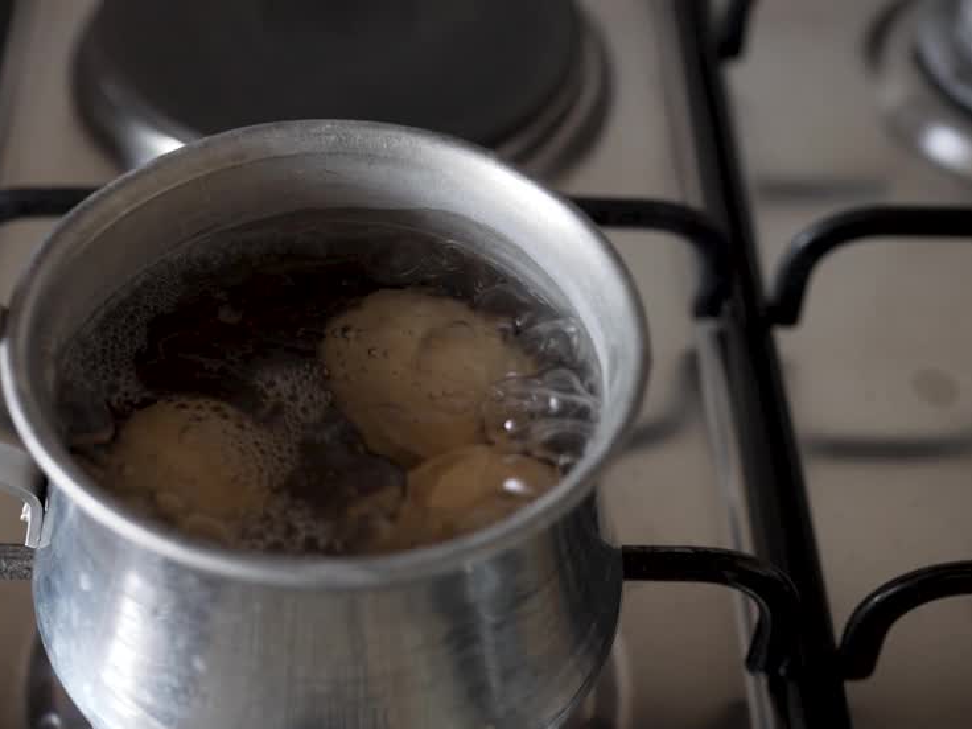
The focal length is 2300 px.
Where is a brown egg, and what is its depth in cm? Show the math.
Location: (416, 371)
Opposite edges: (324, 366), (531, 371)
Size in pixels = √((531 − 324)² + (371 − 366)²) = 207 px
Real size ≈ 5.1 cm
Depth = focal length × real size ÷ size in pixels = 2300 × 5.1 ÷ 207 = 56.7 cm
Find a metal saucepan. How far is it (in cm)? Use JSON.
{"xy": [254, 616], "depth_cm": 48.6}
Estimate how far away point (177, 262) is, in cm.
56.3
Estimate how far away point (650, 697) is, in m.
0.63
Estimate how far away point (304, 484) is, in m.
0.54
